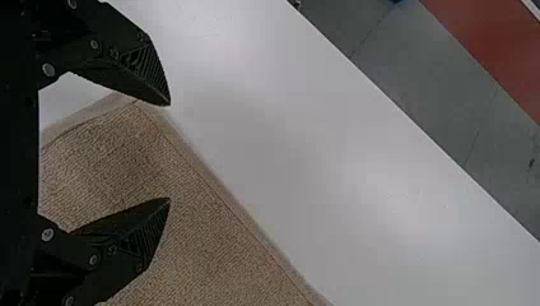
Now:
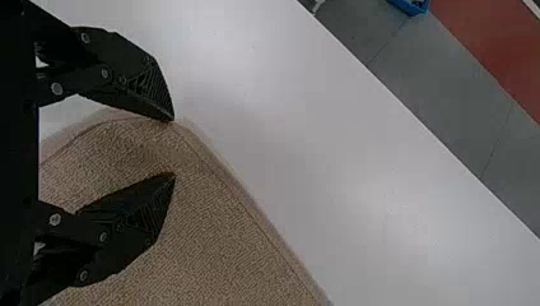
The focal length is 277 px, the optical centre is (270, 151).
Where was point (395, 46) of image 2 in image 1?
[380, 33]
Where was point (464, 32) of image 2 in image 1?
[448, 17]
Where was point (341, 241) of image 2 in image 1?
[309, 215]
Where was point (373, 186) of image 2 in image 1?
[340, 163]
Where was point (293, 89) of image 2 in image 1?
[259, 72]
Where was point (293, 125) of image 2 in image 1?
[260, 106]
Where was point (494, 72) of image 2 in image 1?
[478, 56]
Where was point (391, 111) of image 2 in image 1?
[357, 91]
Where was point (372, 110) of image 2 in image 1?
[338, 90]
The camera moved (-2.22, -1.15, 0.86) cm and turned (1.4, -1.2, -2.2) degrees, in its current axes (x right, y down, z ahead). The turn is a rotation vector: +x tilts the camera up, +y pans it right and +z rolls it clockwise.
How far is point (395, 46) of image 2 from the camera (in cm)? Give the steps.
In image 1: (380, 33)
Lens distortion: small
Without the rotation = (380, 33) rotated by (-1.4, 1.2, 2.2) degrees = (390, 44)
Shift in x = 390 - 395 = -5 px, too small to triangulate
Estimated depth ≈ 144.1 cm
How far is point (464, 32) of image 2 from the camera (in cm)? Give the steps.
In image 1: (448, 17)
Lens distortion: small
Without the rotation = (448, 17) rotated by (-1.4, 1.2, 2.2) degrees = (459, 30)
Shift in x = 459 - 464 = -5 px, too small to triangulate
Estimated depth ≈ 165.5 cm
